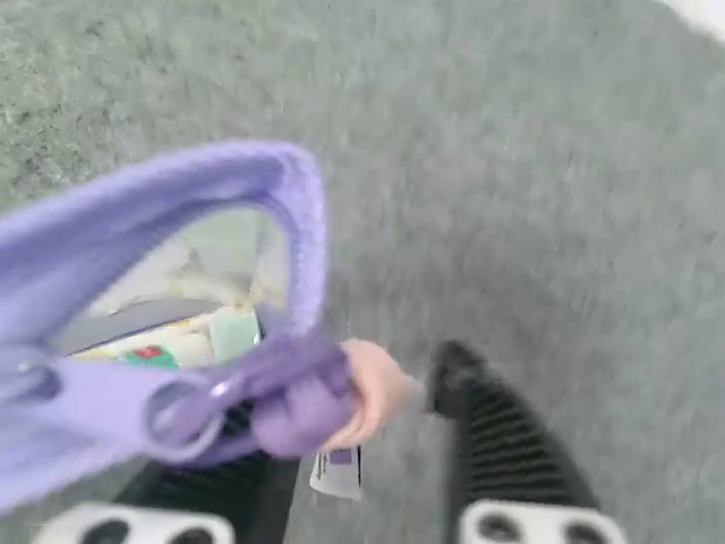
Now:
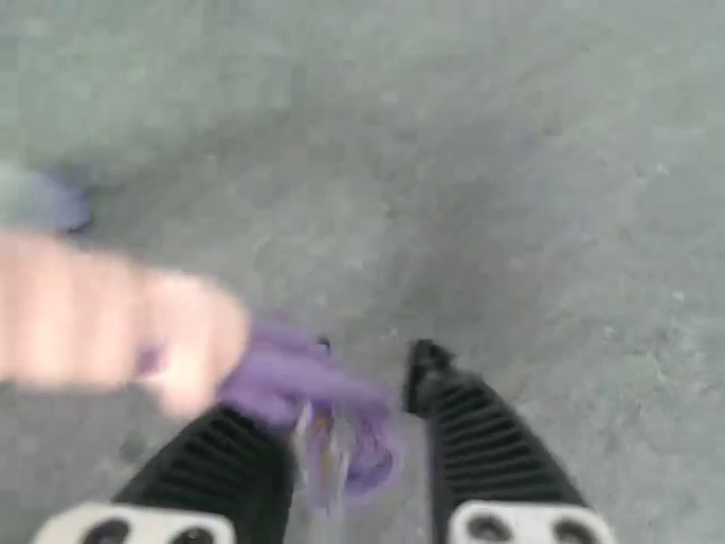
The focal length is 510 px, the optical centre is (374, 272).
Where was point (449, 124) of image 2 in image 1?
[583, 295]
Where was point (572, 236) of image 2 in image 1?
[698, 412]
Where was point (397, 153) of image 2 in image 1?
[536, 316]
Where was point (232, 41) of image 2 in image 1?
[408, 213]
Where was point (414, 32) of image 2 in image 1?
[555, 215]
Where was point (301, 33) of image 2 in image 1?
[463, 210]
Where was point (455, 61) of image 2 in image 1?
[590, 242]
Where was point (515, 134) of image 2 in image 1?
[643, 310]
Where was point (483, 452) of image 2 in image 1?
on the gripper
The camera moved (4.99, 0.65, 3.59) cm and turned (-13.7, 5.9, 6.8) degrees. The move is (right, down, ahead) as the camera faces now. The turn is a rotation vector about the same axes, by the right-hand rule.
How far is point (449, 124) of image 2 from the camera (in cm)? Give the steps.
Match in image 1: (583, 295)
Lens distortion: small
With the camera's turn undone = (583, 295) rotated by (13.7, -5.9, -6.8) degrees = (522, 152)
Shift in x = 522 - 449 = 73 px
Pixels from centre = 522 - 374 = 148 px
Depth = (focal length · move right - pixels from centre · move ahead) / shift = (510 · 4.99 - 148 · 3.59) / 73 = (2544.9 - 531.32) / 73 = 2013.58 / 73 = 27.6 cm
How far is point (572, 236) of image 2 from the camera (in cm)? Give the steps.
Match in image 1: (698, 412)
Lens distortion: small
With the camera's turn undone = (698, 412) rotated by (13.7, -5.9, -6.8) degrees = (627, 250)
Shift in x = 627 - 572 = 55 px
Pixels from centre = 627 - 374 = 253 px
Depth = (focal length · move right - pixels from centre · move ahead) / shift = (510 · 4.99 - 253 · 3.59) / 55 = (2544.9 - 908.27) / 55 = 1636.63 / 55 = 29.8 cm
